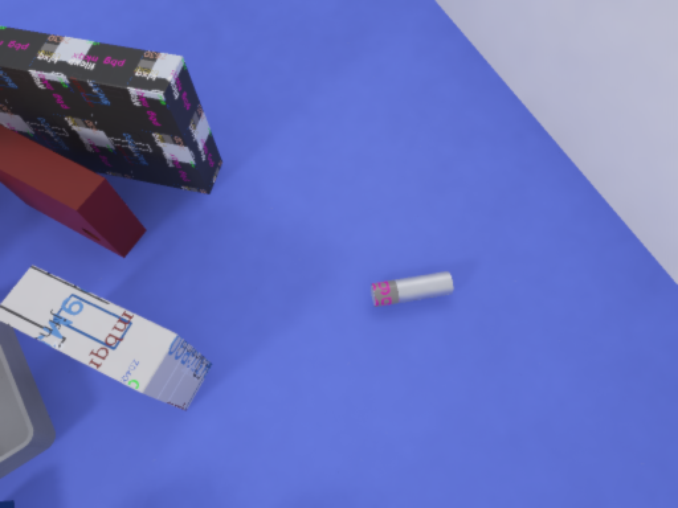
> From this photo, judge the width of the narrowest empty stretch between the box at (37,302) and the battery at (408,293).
147 mm
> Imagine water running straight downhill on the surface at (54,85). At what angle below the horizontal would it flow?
90 deg
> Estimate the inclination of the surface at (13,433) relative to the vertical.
90 deg
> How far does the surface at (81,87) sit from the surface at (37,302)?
166 mm
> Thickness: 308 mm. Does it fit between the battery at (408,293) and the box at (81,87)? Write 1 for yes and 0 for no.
0
